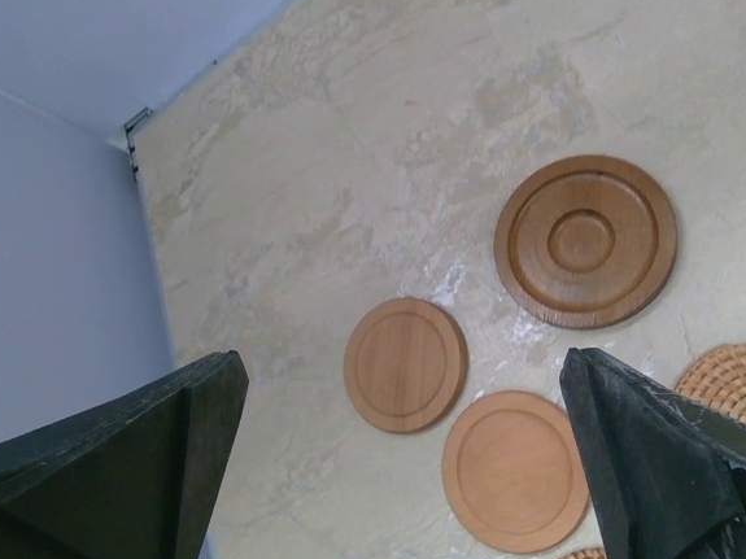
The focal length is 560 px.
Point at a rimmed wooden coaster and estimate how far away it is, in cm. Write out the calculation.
Position in the image: (585, 228)
Opposite edges: (494, 241), (676, 241)
Apparent span = 676 − 494 = 182 px
Physical span ≈ 10.8 cm
Distance = focal length × physical span ÷ apparent span = 560 × 10.8 ÷ 182 = 33.2 cm
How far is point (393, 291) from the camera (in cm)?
39.6
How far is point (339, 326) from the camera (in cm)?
40.8
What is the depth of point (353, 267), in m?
0.416
